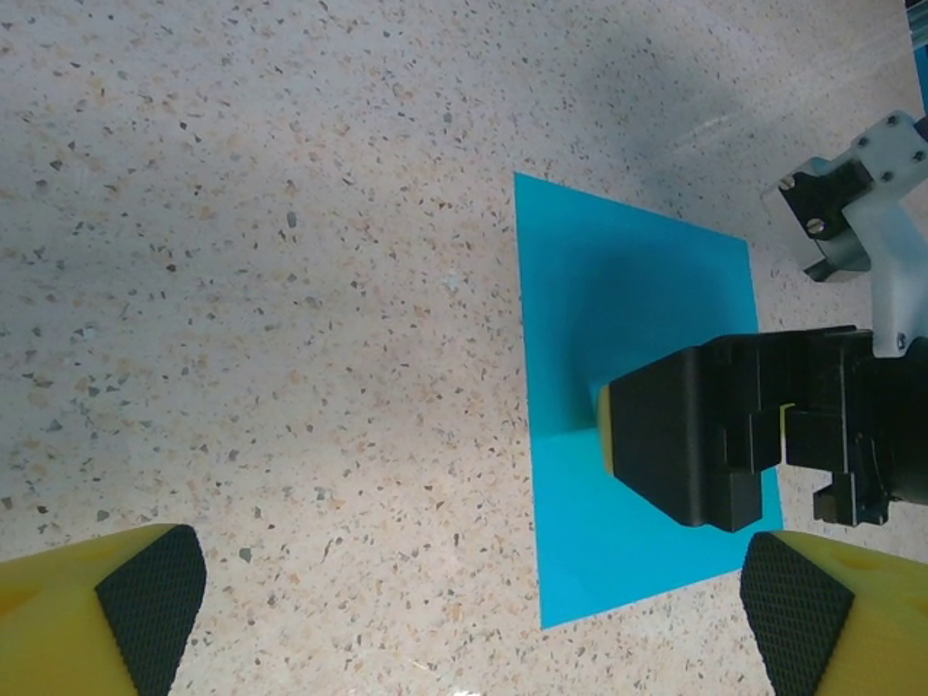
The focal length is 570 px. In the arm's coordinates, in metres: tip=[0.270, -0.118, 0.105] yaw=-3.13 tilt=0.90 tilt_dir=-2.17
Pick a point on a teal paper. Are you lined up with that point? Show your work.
Teal paper: pixel (627, 286)
Going straight down, the gripper lands at: (285, 517)
Gap right in the image ~ 0.160 m
Gap up in the image ~ 0.105 m
Image right, in the arm's axes = (cos(yaw), sin(yaw)) = (cos(-3.13), sin(-3.13)) = (-1.000, -0.012)
Image up, in the arm's axes = (-sin(yaw), cos(yaw)) = (0.012, -1.000)
Move = gap right * image right + gap up * image up = 0.160 * (-1.000, -0.012) + 0.105 * (0.012, -1.000) = (-0.159, -0.107) m
New position = tip + move = (0.270, -0.118) + (-0.159, -0.107) = (0.111, -0.225) m
Length of the move = sqrt((-0.159)**2 + (-0.107)**2) = 0.192 m
Lined up (within 0.02 m)? 0.192 >= 0.02, so no
